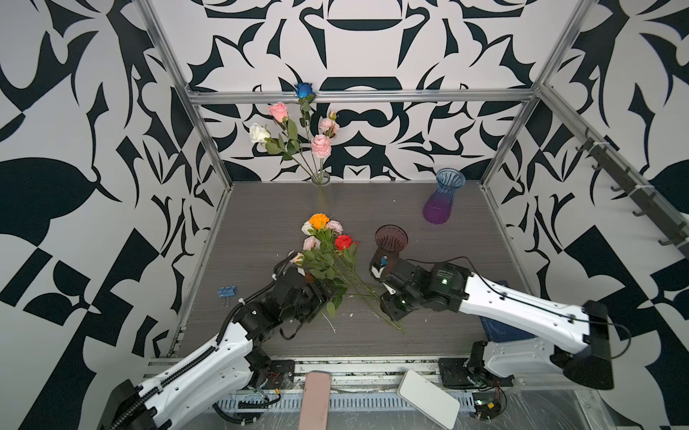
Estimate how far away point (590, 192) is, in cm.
75.3
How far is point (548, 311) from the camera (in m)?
0.435
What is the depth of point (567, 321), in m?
0.424
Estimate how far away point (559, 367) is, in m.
0.476
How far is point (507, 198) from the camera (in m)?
1.143
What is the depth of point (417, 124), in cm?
107.8
